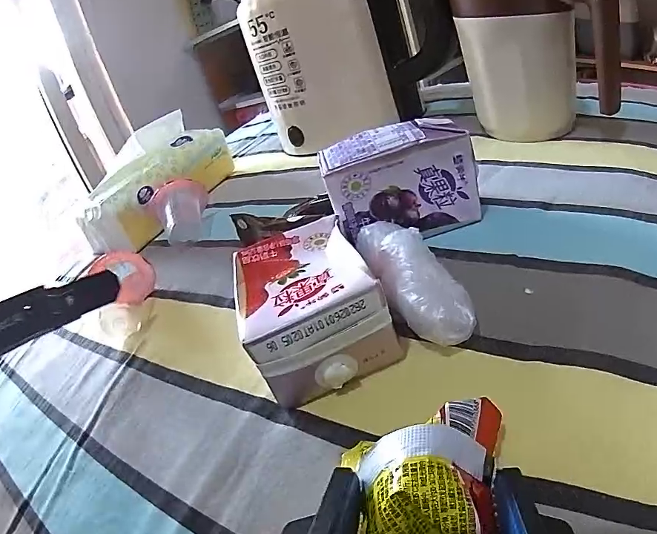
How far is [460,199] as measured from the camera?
22.1cm

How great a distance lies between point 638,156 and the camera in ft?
0.79

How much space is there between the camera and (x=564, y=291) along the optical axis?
6.58 inches

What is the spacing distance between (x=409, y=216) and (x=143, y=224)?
242 millimetres

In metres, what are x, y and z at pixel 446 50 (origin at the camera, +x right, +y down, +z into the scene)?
(0.082, -0.176, 0.326)

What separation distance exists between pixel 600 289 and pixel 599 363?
0.04 m

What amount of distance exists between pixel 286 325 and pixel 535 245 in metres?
0.12

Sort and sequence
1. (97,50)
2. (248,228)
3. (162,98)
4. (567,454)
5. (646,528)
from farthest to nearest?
(162,98) > (97,50) > (248,228) > (567,454) > (646,528)

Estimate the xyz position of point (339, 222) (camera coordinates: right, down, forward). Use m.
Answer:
(0.005, -0.021, 0.218)

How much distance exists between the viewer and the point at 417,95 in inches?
15.33

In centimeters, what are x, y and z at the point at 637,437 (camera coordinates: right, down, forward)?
(9.2, 4.8, 10.6)

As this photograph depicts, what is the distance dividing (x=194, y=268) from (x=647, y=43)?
1.18 metres

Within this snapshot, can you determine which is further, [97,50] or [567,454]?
[97,50]

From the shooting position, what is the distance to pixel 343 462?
5.35 inches

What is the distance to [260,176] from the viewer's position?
403 mm

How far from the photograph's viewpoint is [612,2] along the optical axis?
0.20 meters

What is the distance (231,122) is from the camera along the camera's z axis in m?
1.50

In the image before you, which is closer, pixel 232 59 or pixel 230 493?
pixel 230 493

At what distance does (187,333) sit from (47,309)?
0.08m

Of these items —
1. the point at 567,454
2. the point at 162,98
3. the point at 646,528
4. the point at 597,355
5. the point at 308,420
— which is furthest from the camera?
the point at 162,98

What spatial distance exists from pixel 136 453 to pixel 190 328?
0.08 metres

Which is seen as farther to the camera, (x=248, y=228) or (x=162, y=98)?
(x=162, y=98)

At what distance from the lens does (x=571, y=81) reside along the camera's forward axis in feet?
0.90
